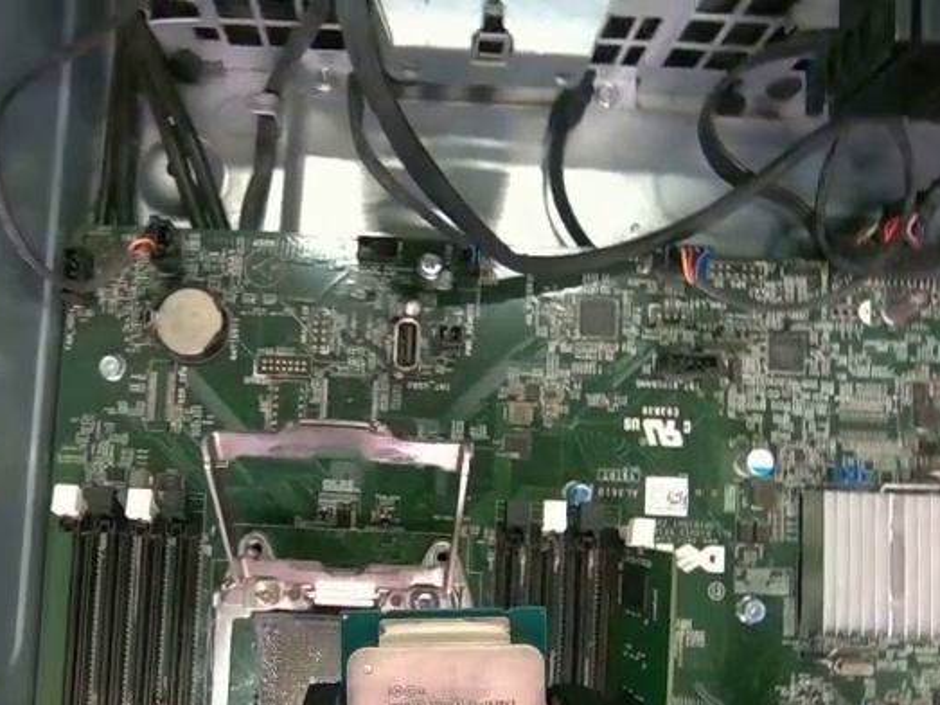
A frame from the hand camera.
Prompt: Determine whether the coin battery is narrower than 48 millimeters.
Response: Yes.

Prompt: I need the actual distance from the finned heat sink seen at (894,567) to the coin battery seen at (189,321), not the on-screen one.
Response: 217 millimeters.

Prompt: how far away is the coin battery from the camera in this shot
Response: 210 millimeters.

